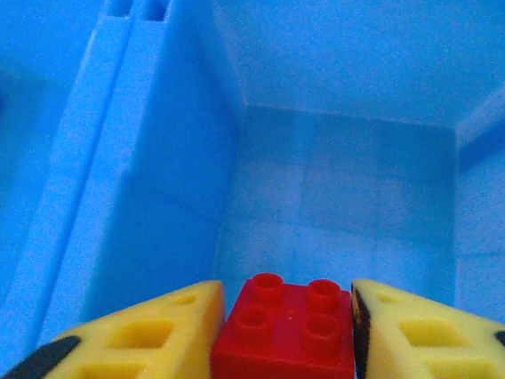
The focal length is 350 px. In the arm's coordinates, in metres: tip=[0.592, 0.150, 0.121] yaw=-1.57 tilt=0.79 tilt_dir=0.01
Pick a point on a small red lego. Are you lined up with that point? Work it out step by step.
Small red lego: at (286, 330)
Where the gripper would land, going straight down: (286, 298)
Offset right in the picture ≈ 0.000 m
Offset up in the picture ≈ -0.006 m
Picture right, in the arm's axes = (cos(yaw), sin(yaw)) = (cos(-1.57), sin(-1.57)) = (0.001, -1.000)
Picture up, in the arm's axes = (-sin(yaw), cos(yaw)) = (1.000, 0.001)
Move = offset right × picture right + offset up × picture up = 0.000 × (0.001, -1.000) + (-0.006) × (1.000, 0.001) = (-0.006, 0.000) m
New position = tip + move = (0.592, 0.150) + (-0.006, 0.000) = (0.586, 0.150) m
Distance to move = √((-0.006)² + 0.000²) = 0.006 m
Lined up (within 0.02 m)? 0.006 < 0.02, so yes
